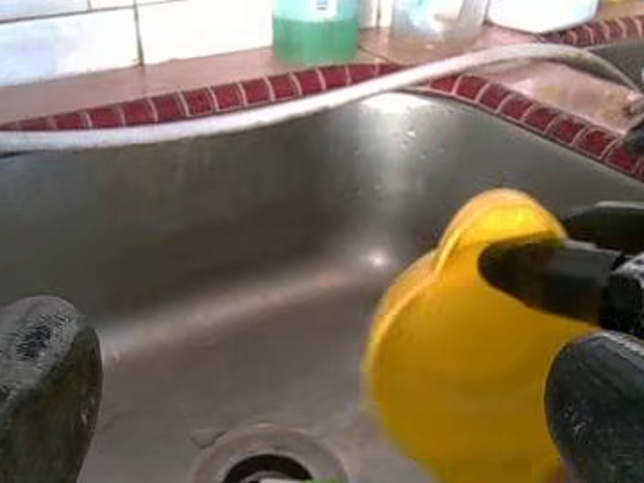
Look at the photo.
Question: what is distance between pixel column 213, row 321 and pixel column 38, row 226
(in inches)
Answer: 5.3 inches.

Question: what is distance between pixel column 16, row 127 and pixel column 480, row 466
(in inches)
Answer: 11.6 inches.

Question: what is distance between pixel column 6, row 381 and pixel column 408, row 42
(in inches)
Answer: 19.5 inches.

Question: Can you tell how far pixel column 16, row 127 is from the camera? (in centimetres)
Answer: 38.8 centimetres.

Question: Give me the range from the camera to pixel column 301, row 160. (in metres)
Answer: 0.467 metres.

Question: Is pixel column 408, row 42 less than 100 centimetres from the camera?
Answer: Yes.

